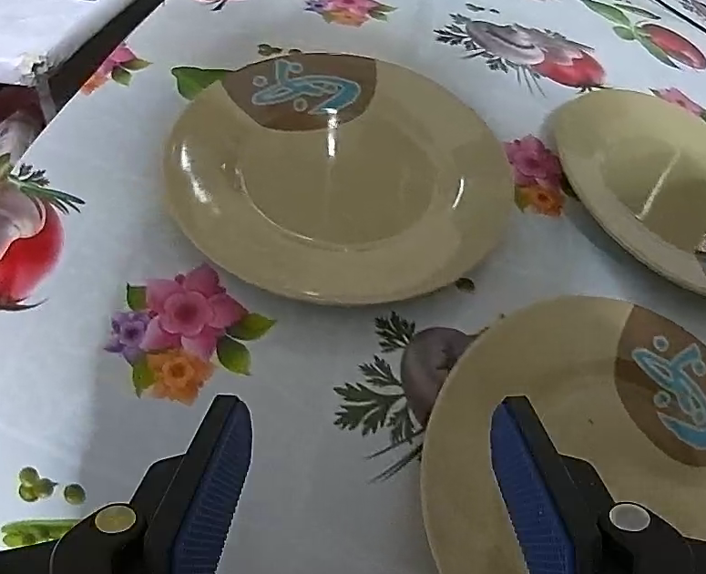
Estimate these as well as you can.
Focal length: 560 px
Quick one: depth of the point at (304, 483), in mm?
That's 174 mm.
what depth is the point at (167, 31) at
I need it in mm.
It's about 302 mm away.
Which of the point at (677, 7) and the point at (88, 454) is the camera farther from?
I'd go with the point at (677, 7).
